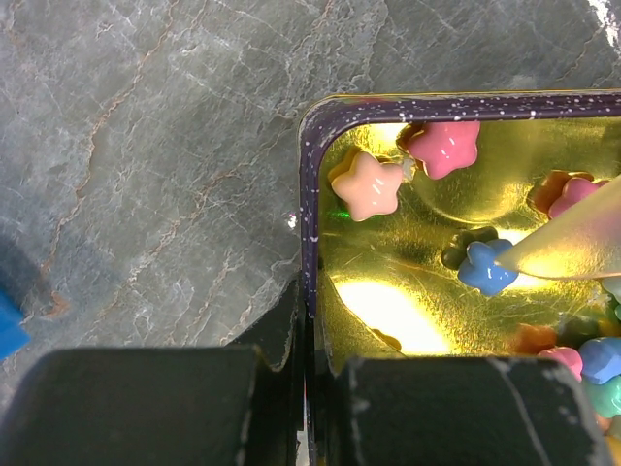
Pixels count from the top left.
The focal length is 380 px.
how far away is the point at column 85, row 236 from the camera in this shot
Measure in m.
around 0.203 m
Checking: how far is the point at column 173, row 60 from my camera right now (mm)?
around 178 mm
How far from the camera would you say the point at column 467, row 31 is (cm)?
around 16.7 cm
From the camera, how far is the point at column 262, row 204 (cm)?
around 19.3 cm
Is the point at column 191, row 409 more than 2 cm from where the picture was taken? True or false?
true
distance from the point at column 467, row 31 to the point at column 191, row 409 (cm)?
around 18.8 cm
